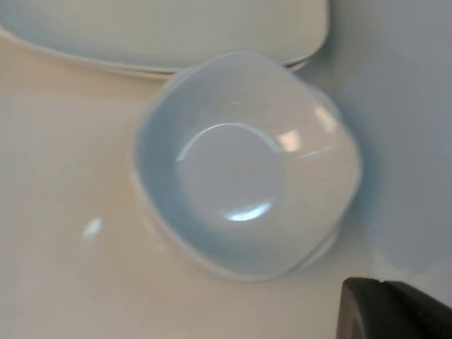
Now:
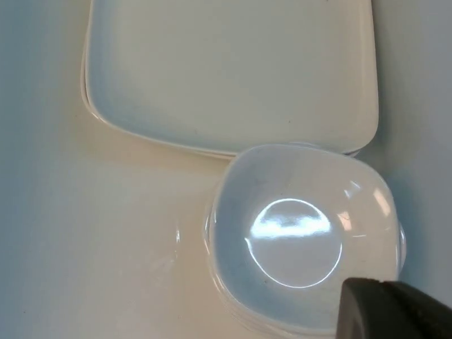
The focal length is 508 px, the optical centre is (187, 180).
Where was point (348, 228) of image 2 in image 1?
[291, 149]
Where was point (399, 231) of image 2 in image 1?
[348, 148]
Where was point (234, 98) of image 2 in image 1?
[156, 13]
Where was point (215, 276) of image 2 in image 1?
[143, 213]
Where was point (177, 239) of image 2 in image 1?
[98, 177]
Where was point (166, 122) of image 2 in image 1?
[76, 40]
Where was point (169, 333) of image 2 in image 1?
[94, 285]
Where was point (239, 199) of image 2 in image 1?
[168, 121]
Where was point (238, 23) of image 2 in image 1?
out of view
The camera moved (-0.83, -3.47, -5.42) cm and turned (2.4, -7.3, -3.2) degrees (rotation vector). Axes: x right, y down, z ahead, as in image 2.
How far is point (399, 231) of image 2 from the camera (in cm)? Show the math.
In image 1: (348, 148)
Lens distortion: small
With the camera's turn undone = (348, 148) rotated by (-2.4, 7.3, 3.2) degrees = (423, 180)
Parallax in y = 180 - 231 = -51 px
Pixels from centre = 180 - 180 = 0 px
Depth = (focal length * move down - pixels from centre * move ahead) / parallax = (508 * (-3.47) - 0 * (-5.42)) / (-51) = (-1762.76 - 0) / (-51) = -1762.76 / (-51) = 34.6 cm
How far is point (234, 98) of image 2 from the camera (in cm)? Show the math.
In image 1: (156, 13)
Lens distortion: small
With the camera's turn undone = (156, 13) rotated by (-2.4, 7.3, 3.2) degrees = (229, 36)
Parallax in y = 36 - 98 = -62 px
Pixels from centre = 36 - 180 = -144 px
Depth = (focal length * move down - pixels from centre * move ahead) / parallax = (508 * (-3.47) - (-144) * (-5.42)) / (-62) = (-1762.76 - 780.48) / (-62) = -2543.24 / (-62) = 41.0 cm
